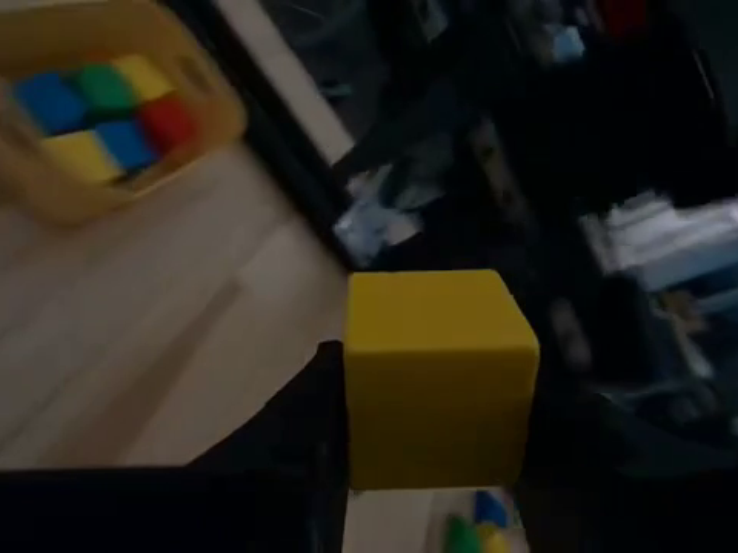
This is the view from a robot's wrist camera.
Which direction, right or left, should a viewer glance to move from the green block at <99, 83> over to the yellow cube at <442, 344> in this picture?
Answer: Right.
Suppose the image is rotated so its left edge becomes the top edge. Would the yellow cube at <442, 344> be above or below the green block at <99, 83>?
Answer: Below.
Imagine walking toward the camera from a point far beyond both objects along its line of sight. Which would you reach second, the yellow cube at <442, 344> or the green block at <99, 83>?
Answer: The yellow cube.
